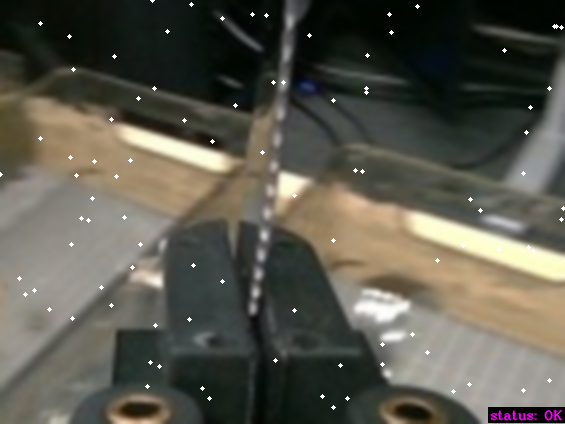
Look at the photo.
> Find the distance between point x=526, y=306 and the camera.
Roughly 15.9 inches.
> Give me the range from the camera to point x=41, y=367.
Roughly 11.6 inches.
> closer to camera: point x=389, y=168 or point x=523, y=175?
Point x=389, y=168.
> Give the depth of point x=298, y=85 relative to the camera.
Roughly 72.9 inches.
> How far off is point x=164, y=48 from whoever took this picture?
Roughly 61.5 inches.
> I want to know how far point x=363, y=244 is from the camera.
Roughly 17.2 inches.
